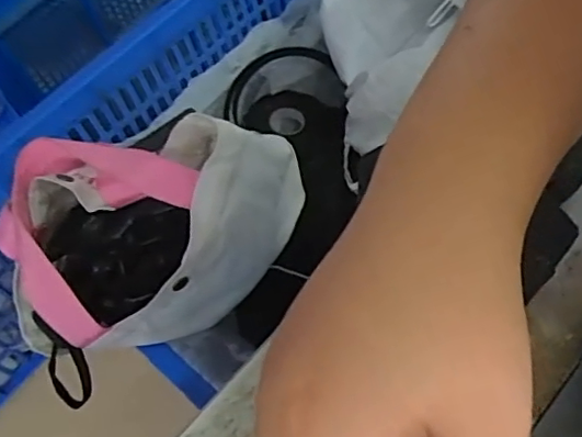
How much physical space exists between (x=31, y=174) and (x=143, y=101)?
22.9 centimetres

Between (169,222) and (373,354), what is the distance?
295 mm

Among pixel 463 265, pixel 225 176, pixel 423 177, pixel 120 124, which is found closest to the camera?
pixel 463 265

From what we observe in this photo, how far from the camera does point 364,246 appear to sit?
0.642 feet

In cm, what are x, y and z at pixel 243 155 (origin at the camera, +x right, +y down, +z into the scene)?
(-3.2, -4.3, 42.9)

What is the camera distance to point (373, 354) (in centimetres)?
16.8

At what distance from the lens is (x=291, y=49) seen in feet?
2.179

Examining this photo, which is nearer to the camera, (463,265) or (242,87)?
(463,265)

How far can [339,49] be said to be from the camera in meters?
0.615

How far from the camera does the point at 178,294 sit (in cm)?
41.9

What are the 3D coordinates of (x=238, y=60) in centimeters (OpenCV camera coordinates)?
(-5.7, -17.1, 67.9)

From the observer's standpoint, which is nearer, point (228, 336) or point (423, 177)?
point (423, 177)

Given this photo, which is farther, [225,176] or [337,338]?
[225,176]

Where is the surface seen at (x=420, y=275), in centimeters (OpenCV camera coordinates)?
(3.8, 1.7, 18.1)

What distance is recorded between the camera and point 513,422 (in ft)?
0.517

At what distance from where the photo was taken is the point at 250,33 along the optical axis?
0.695 meters

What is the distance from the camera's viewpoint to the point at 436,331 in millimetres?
168

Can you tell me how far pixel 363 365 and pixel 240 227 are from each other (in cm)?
28.5

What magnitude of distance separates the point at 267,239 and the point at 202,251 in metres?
0.096

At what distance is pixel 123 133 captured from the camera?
2.121 ft

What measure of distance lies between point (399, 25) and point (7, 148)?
38.8 cm

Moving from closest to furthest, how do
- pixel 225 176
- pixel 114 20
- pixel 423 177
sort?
pixel 423 177 → pixel 225 176 → pixel 114 20

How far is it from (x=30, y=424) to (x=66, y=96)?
0.474 metres
